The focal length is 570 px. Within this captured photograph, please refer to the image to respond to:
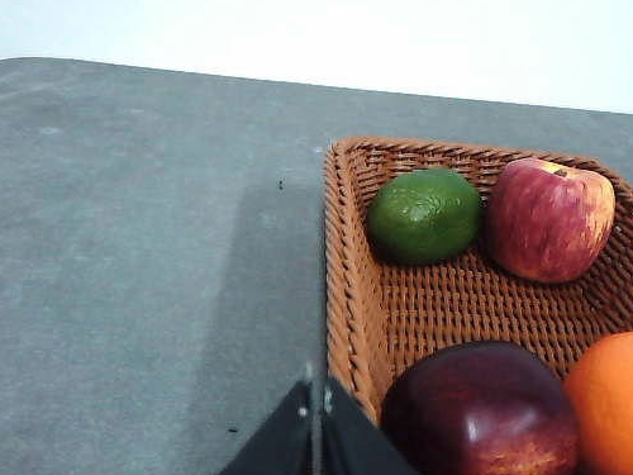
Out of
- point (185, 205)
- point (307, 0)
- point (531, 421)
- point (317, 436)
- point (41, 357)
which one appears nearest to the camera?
point (317, 436)

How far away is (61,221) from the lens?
39.7 cm

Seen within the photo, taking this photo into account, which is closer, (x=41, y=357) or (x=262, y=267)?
(x=41, y=357)

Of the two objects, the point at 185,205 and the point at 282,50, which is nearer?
the point at 185,205

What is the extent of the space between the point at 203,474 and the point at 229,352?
7.4 cm

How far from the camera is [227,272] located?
1.187 ft

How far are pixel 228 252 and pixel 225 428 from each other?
0.483ft

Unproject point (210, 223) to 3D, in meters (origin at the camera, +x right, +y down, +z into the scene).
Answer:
(-0.076, -0.010, 0.412)

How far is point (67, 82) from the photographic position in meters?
0.647

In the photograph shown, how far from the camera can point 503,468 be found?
0.183 meters

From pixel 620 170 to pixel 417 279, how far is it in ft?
1.114

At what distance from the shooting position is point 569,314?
335 mm

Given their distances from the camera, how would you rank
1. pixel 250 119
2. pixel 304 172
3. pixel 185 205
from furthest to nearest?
pixel 250 119 → pixel 304 172 → pixel 185 205

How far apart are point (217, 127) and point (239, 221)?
18.8 centimetres

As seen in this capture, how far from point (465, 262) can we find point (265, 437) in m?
0.297

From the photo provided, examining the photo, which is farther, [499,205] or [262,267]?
[262,267]

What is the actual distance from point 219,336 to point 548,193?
0.656 ft

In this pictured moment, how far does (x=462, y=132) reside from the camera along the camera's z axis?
631 millimetres

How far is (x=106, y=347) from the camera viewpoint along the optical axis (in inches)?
11.67

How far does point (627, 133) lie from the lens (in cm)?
67.9

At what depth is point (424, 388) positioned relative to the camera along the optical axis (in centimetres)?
20.4

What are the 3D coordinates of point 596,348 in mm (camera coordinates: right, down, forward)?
(115, 46, 235)

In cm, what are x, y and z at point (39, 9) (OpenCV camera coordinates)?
(-32.2, -26.5, 68.7)
